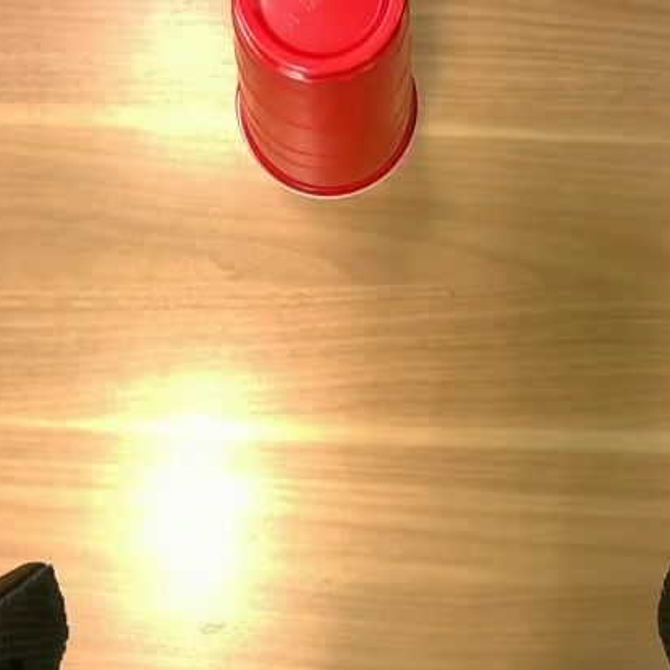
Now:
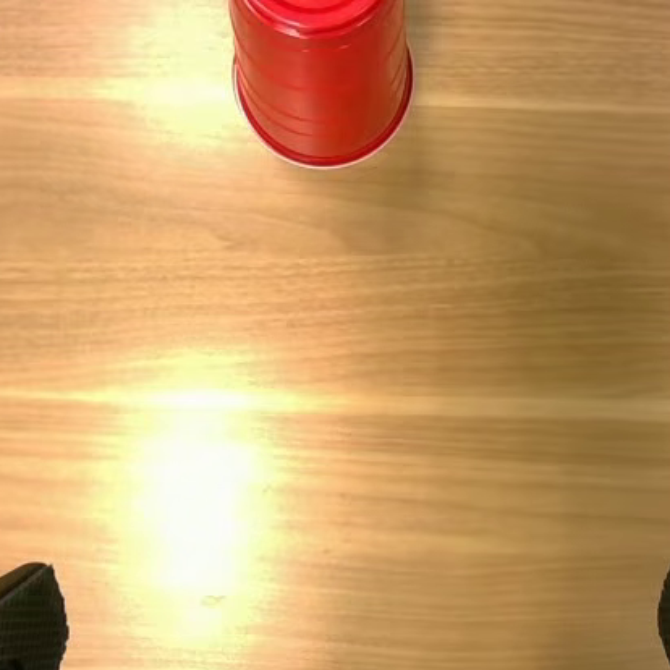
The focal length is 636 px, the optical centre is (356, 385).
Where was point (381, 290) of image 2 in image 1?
[383, 320]
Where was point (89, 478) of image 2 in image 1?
[90, 506]
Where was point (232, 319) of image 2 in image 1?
[234, 348]
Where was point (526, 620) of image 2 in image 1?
[526, 650]
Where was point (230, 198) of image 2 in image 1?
[233, 227]
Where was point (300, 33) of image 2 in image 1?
[304, 76]
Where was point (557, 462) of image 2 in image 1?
[558, 493]
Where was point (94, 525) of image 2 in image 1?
[95, 553]
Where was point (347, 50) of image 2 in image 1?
[352, 92]
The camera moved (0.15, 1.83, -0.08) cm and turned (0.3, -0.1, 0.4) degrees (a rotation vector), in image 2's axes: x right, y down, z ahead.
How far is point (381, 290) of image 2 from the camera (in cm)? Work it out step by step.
Match in image 1: (383, 320)
Lens distortion: small
Corrected for the turn = (383, 320) rotated by (-0.3, 0.1, -0.4) degrees = (384, 323)
Disparity in y = 323 - 290 = 33 px
Pixels from centre = 323 - 385 = -62 px
Depth = (focal length · move down - pixels from centre · move ahead) / disparity = (636 · 1.83 - (-62) · (-0.08)) / 33 = (1163.88 - 4.96) / 33 = 1158.92 / 33 = 35.1 cm
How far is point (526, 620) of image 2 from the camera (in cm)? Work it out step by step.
Match in image 1: (526, 650)
Lens distortion: small
Corrected for the turn = (526, 650) rotated by (-0.3, 0.1, -0.4) degrees = (529, 653)
Disparity in y = 653 - 620 = 33 px
Pixels from centre = 653 - 385 = 268 px
Depth = (focal length · move down - pixels from centre · move ahead) / disparity = (636 · 1.83 - 268 · (-0.08)) / 33 = (1163.88 - (-21.44)) / 33 = 1185.32 / 33 = 35.9 cm
